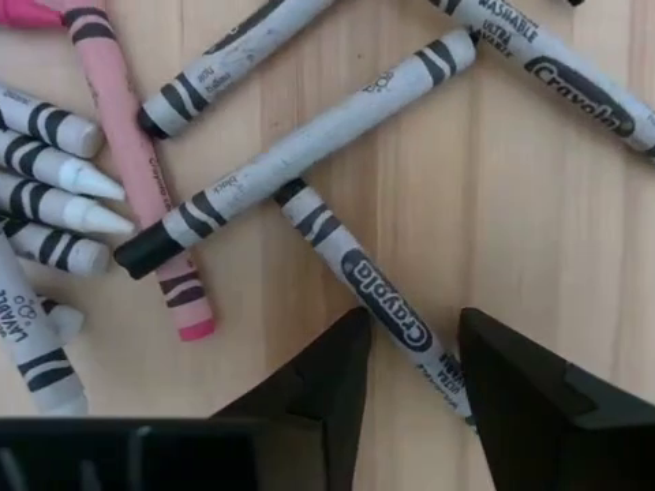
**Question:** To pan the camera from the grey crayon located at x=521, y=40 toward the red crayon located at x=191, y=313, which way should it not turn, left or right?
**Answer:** Right.

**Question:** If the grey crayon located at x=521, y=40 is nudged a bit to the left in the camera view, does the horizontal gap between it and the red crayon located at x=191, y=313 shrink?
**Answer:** Yes.

